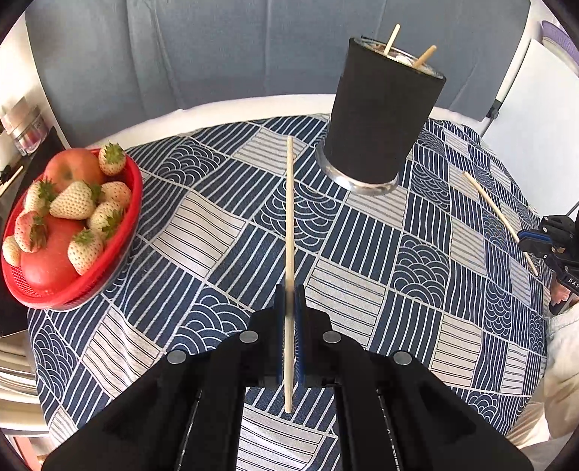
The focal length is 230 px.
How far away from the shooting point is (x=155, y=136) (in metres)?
0.285

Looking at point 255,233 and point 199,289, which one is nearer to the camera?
point 199,289

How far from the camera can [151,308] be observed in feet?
0.547

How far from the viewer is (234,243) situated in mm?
210

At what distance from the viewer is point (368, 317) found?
0.188 metres

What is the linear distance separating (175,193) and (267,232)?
0.374 ft

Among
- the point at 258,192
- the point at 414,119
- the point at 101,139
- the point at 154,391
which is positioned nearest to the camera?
the point at 154,391

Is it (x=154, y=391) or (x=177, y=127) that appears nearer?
(x=154, y=391)

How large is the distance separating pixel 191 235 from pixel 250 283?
0.244 feet

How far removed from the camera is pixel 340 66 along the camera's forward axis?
32.6cm

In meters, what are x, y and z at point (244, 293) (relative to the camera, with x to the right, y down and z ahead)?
(-0.037, 0.049, 0.188)

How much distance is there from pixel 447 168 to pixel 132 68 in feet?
1.761

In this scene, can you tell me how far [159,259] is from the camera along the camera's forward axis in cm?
19.0

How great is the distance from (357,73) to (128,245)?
0.244 meters

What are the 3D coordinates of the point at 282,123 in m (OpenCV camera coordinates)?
(-0.010, -0.168, 0.317)

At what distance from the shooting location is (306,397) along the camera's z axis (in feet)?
0.488

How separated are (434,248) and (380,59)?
21.1cm

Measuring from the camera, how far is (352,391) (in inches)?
2.09

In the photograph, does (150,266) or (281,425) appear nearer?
(281,425)

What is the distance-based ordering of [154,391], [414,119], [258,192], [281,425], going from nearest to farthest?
[154,391], [281,425], [414,119], [258,192]

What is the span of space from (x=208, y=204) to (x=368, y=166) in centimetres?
17.6

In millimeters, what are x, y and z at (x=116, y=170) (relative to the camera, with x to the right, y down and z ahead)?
(-159, -60, 162)

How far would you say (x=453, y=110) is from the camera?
47.4cm
